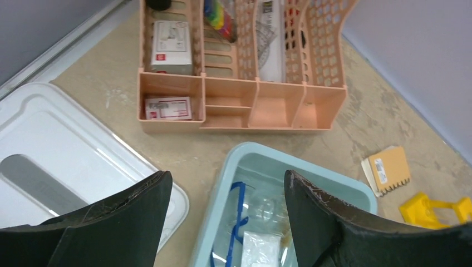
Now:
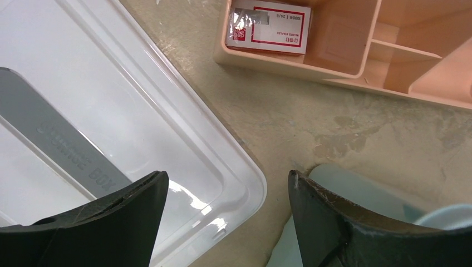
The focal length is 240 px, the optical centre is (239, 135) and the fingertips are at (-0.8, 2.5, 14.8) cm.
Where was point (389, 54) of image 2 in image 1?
[236, 111]
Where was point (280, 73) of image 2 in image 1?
[181, 131]
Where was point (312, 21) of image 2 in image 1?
[193, 102]
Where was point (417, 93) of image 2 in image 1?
[254, 126]
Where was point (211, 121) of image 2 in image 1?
[147, 166]
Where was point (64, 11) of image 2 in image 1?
[56, 120]
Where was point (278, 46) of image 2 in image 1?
[176, 117]
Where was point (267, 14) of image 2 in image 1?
[166, 103]
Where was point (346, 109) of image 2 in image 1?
[227, 144]
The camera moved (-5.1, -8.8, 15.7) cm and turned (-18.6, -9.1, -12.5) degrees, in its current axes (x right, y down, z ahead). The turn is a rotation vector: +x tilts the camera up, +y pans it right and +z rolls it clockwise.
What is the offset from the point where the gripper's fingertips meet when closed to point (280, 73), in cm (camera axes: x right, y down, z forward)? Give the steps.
In image 1: (181, 131)
Lens distortion: small
Corrected for the turn = (181, 131) rotated by (18.6, 9.1, 12.5) degrees = (229, 42)
Shift in x = 229 - 280 = -51 px
Pixels from centre = 229 - 239 = -10 px
Depth = (focal length × move right - pixels from centre × move ahead) / shift = (240 × (-5.1) - (-10) × 15.7) / (-51) = (-1224 - (-157)) / (-51) = -1067 / (-51) = 20.9 cm
Right of the camera = (x - centre x) × depth / focal length = (280 - 239) × 20.9 / 240 = 3.6 cm
Down from the camera = (y - centre y) × depth / focal length = (73 - 135) × 20.9 / 240 = -5.4 cm
From the fingertips = (right, down, depth) - fingertips = (3.6, -5.4, 20.9) - (-0.8, 2.5, 14.8) = (4.4, -7.9, 6.1) cm
Between the fingers? no
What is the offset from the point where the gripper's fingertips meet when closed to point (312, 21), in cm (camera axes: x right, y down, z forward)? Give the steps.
In image 1: (193, 102)
Lens distortion: small
Corrected for the turn = (193, 102) rotated by (18.6, 9.1, 12.5) degrees = (247, 11)
Shift in x = 247 - 312 = -65 px
Pixels from centre = 247 - 239 = 8 px
Depth = (focal length × move right - pixels from centre × move ahead) / shift = (240 × (-5.1) - 8 × 15.7) / (-65) = (-1224 - 125.6) / (-65) = -1349.6 / (-65) = 20.8 cm
Right of the camera = (x - centre x) × depth / focal length = (312 - 239) × 20.8 / 240 = 6.3 cm
Down from the camera = (y - centre y) × depth / focal length = (21 - 135) × 20.8 / 240 = -9.9 cm
From the fingertips = (right, down, depth) - fingertips = (6.3, -9.9, 20.8) - (-0.8, 2.5, 14.8) = (7.1, -12.4, 6.0) cm
Between the fingers? no
